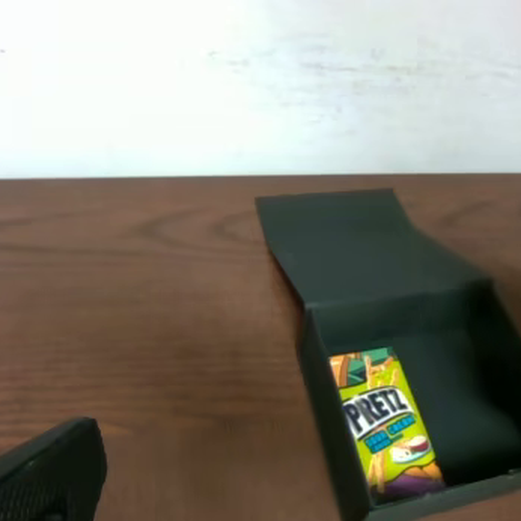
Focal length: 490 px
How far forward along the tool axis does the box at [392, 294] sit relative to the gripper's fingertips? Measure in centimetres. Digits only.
35.1
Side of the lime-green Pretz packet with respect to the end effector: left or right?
right
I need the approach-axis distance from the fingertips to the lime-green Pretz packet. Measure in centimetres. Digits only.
28.5
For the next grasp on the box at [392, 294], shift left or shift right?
right
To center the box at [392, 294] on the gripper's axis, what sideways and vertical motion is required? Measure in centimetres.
6.6 to the right, then 15.8 down
